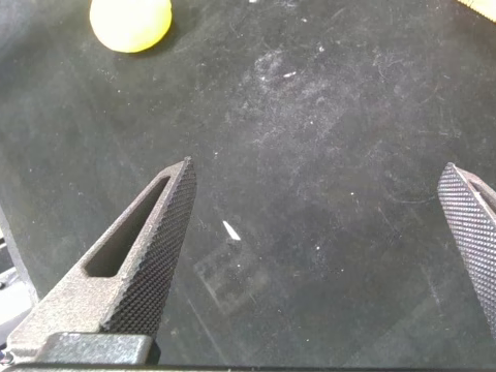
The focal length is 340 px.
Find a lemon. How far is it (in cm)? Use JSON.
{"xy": [130, 24], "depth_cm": 33.2}
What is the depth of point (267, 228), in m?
0.274
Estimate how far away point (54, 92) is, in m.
0.387
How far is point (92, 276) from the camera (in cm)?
8.9
